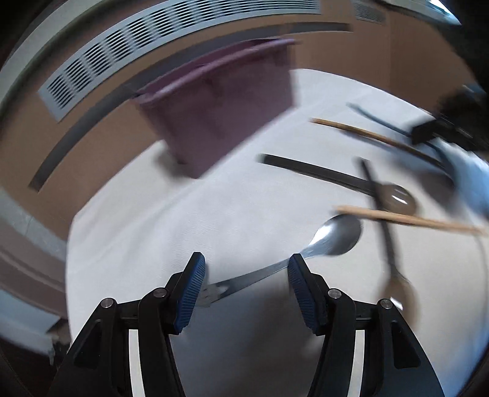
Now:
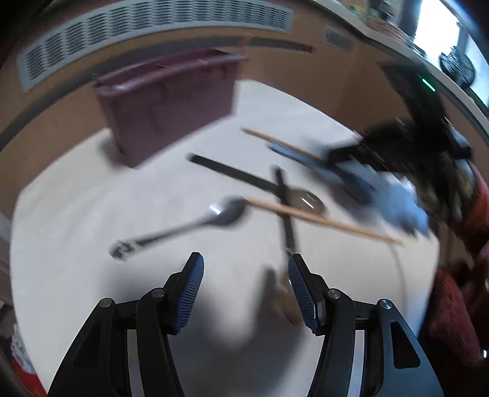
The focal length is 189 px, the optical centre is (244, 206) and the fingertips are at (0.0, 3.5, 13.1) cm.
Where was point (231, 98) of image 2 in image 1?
[290, 89]
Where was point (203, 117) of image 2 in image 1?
[265, 113]
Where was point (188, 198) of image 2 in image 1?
[267, 206]
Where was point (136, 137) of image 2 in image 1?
[194, 144]
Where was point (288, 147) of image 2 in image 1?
[364, 134]
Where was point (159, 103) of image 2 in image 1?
[212, 102]
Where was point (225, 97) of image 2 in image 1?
[283, 88]
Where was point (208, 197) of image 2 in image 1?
[290, 203]
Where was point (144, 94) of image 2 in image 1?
[191, 95]
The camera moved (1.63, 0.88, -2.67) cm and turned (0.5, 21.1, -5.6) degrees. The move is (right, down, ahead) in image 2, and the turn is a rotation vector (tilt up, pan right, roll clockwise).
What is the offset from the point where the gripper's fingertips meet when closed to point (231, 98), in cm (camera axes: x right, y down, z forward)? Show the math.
Same point in image 1: (290, 89)
Lens distortion: too large to triangulate
Depth ≈ 24.8 cm
Right of the camera ≈ -2.0 cm
Down from the camera ≈ -16.2 cm
Offset = (right, down, depth) − fingertips = (-2.0, -16.2, 24.8) − (0.0, 3.5, 13.1) = (-2.0, -19.7, 11.7) cm
If I closed now, would that point be between the fingertips? no
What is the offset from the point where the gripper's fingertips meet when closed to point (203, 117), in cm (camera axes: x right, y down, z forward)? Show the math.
Same point in image 1: (265, 113)
Lens distortion: too large to triangulate
Depth ≈ 23.2 cm
Right of the camera ≈ -5.7 cm
Down from the camera ≈ -12.1 cm
Offset = (right, down, depth) − fingertips = (-5.7, -12.1, 23.2) − (0.0, 3.5, 13.1) = (-5.7, -15.6, 10.1) cm
If I closed now, would that point be between the fingertips? no
